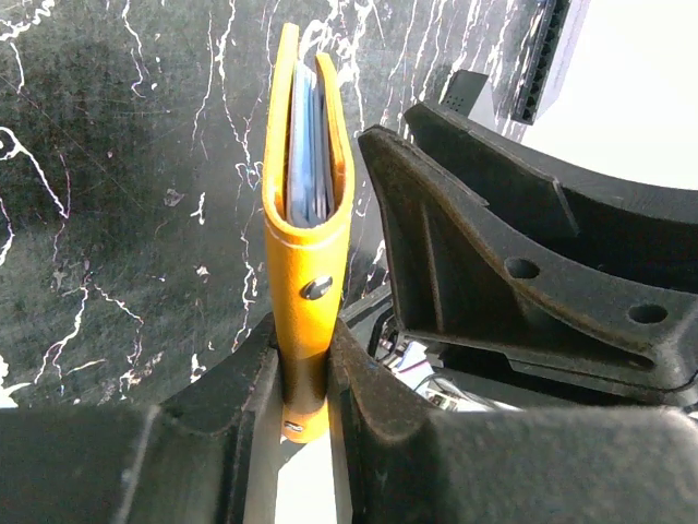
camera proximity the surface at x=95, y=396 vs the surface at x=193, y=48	the surface at x=193, y=48
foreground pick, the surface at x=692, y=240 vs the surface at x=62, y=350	the surface at x=692, y=240
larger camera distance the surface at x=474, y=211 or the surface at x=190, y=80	the surface at x=190, y=80
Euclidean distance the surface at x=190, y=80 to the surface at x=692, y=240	17.5 centimeters
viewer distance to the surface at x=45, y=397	17.9 centimeters
